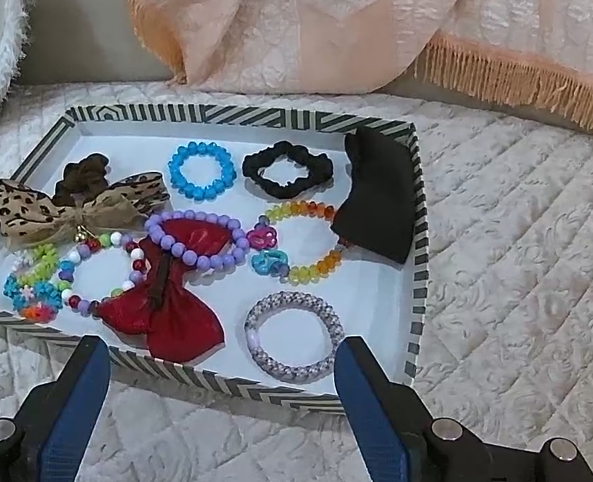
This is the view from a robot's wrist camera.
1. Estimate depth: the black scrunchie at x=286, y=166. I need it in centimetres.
Its depth is about 35.1 cm.
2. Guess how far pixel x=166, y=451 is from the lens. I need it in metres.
Maybe 0.208 m.
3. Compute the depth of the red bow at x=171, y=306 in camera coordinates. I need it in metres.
Roughly 0.250 m.
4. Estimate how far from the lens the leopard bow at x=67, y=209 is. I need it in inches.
Its depth is about 11.6 in.
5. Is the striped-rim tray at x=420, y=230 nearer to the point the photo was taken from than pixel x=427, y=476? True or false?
false
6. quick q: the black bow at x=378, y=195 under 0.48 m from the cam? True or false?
true
